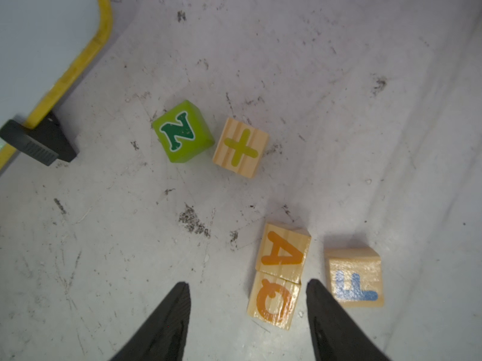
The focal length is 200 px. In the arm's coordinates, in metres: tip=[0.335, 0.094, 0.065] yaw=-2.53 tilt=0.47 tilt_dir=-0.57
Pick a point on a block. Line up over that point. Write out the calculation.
Block: pixel (182, 129)
Going straight down, the gripper lands at: (258, 257)
Offset right in the image ≈ -0.049 m
Offset up in the image ≈ 0.077 m
Image right, in the arm's axes = (cos(yaw), sin(yaw)) = (cos(-2.53), sin(-2.53)) = (-0.819, -0.574)
Image up, in the arm's axes = (-sin(yaw), cos(yaw)) = (0.574, -0.819)
Move = offset right * image right + offset up * image up = -0.049 * (-0.819, -0.574) + 0.077 * (0.574, -0.819) = (0.084, -0.035) m
Target = tip + move = (0.335, 0.094) + (0.084, -0.035) = (0.419, 0.059) m
Distance to move = sqrt(0.084^2 + (-0.035)^2) = 0.091 m
Lined up before the move (within 0.02 m)? 0.091 >= 0.02, so no
